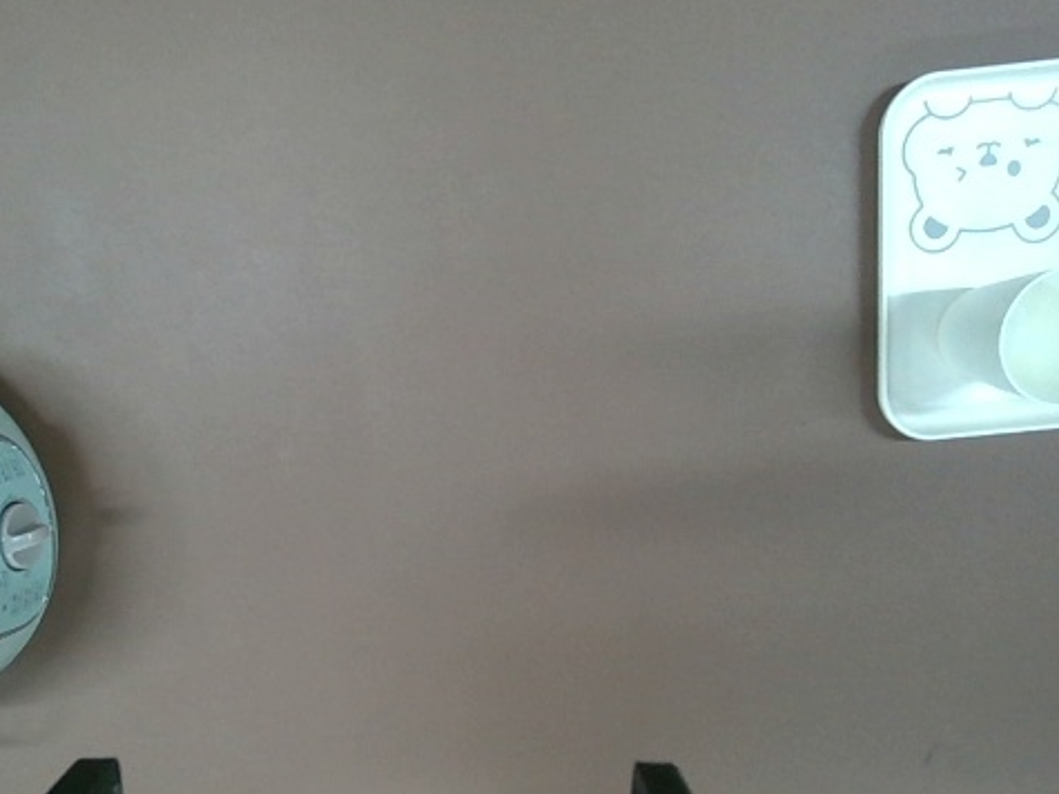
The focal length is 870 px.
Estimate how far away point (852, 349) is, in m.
0.55
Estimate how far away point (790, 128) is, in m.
0.53
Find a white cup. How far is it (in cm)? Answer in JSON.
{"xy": [1051, 337], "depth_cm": 46.2}
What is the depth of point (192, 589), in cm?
59.7
